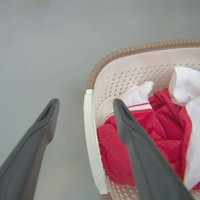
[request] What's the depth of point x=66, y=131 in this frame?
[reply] 28.1 centimetres
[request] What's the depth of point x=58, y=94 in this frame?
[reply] 30.2 centimetres
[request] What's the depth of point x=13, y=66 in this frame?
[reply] 30.9 centimetres
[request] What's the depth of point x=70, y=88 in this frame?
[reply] 31.0 centimetres
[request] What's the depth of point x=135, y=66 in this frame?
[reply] 23.5 centimetres
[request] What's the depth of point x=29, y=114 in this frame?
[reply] 28.2 centimetres
